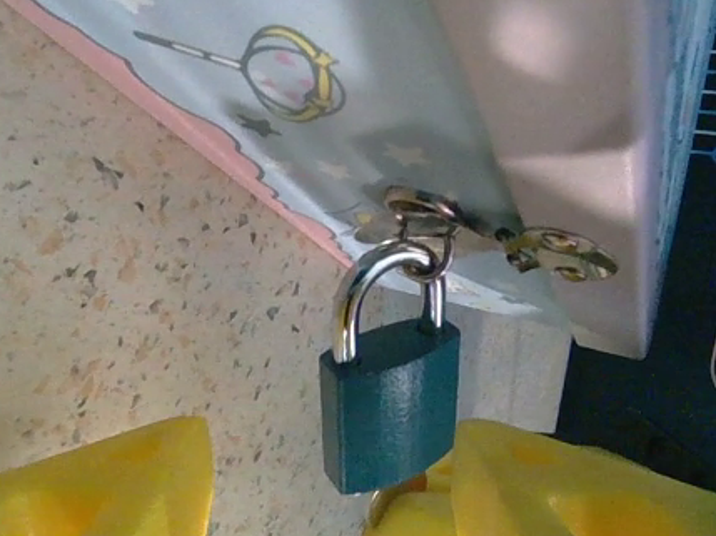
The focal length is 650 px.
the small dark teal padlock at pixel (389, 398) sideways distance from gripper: 0.009 m right
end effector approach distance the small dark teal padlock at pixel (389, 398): 0.012 m
